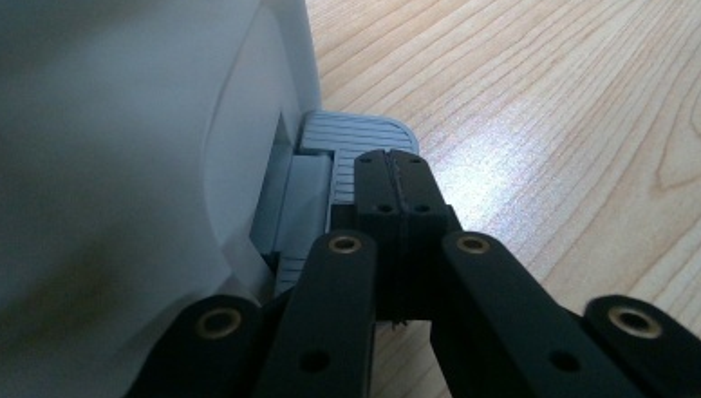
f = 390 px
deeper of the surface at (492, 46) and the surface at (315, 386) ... the surface at (492, 46)
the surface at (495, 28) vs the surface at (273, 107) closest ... the surface at (273, 107)
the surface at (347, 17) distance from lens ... 19 centimetres
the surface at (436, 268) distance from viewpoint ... 8 centimetres
